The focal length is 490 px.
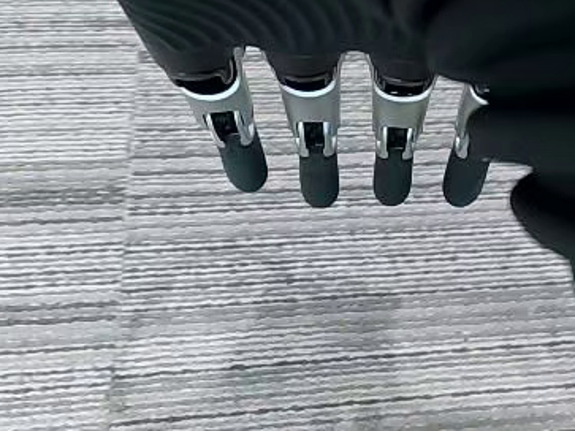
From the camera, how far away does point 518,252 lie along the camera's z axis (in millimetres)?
359

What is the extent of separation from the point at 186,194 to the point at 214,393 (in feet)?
0.513

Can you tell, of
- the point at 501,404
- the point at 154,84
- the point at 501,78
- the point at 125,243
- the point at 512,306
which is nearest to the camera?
the point at 501,78

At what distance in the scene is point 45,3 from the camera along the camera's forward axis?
0.511 metres

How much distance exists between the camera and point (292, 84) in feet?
0.475

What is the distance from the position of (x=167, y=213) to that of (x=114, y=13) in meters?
0.215

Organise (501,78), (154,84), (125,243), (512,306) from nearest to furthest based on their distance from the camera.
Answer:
1. (501,78)
2. (512,306)
3. (125,243)
4. (154,84)

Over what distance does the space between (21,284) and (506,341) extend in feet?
1.118

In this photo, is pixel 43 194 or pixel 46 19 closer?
pixel 43 194

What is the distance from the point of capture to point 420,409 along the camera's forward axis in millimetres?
301

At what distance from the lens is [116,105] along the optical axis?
446 mm

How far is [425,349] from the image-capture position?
1.059 ft

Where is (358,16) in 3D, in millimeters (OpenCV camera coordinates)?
(11, -30, 81)

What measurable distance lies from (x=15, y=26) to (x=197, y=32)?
0.480m

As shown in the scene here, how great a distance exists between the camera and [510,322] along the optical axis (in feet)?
1.079

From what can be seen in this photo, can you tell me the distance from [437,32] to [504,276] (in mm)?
320

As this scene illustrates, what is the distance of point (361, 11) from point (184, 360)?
0.293 m

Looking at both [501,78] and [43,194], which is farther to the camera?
[43,194]

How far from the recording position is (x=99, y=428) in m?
0.313

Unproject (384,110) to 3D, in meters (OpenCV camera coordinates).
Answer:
(0.029, -0.031, 0.154)

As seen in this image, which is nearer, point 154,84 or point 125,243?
point 125,243

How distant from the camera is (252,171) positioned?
0.572ft

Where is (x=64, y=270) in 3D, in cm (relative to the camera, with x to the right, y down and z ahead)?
(-15.6, 4.1, 37.2)
